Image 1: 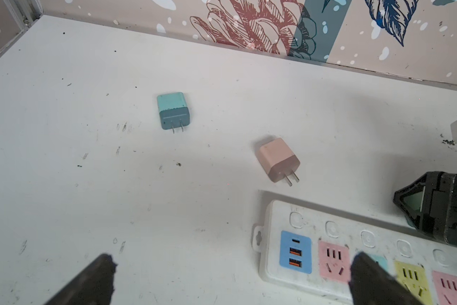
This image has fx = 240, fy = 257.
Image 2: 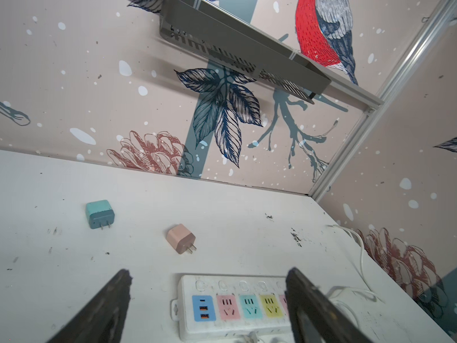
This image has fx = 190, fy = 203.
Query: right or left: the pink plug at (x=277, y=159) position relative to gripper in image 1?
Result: Right.
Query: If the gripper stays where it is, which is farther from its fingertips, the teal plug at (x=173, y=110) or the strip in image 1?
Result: The teal plug.
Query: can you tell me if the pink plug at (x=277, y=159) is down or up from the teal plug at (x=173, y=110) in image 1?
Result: Down.
